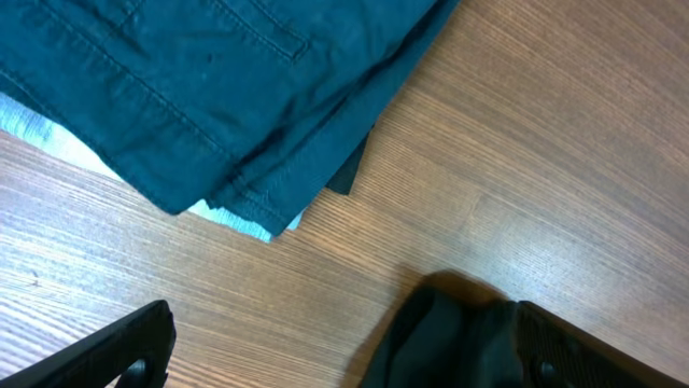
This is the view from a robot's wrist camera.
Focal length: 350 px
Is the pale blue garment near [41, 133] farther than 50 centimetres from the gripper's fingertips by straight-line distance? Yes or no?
No
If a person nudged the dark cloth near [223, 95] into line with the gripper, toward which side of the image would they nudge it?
Right
